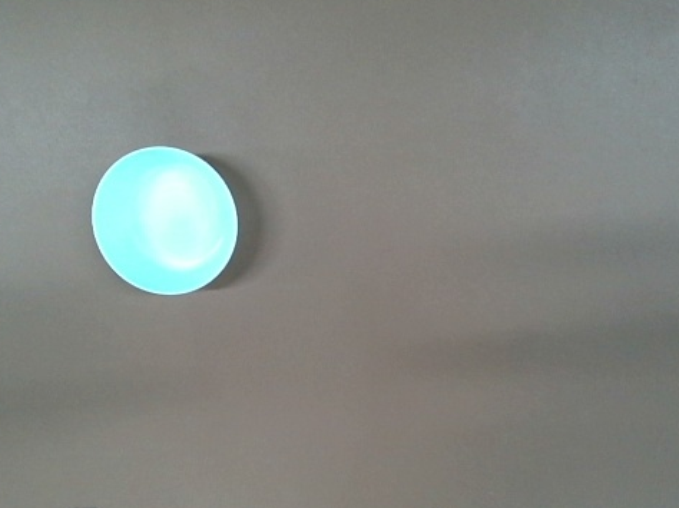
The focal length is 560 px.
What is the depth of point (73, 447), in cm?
56.4
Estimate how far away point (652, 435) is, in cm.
51.9
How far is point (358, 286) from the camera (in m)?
0.499
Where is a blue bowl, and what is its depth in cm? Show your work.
Location: (164, 208)
Edge pixels: (164, 148), (164, 294)
Apparent size = 294 - 148 = 146 px
True size ≈ 12.2 cm
Depth = focal length · true size / apparent size = 560 · 12.2 / 146 = 46.8 cm
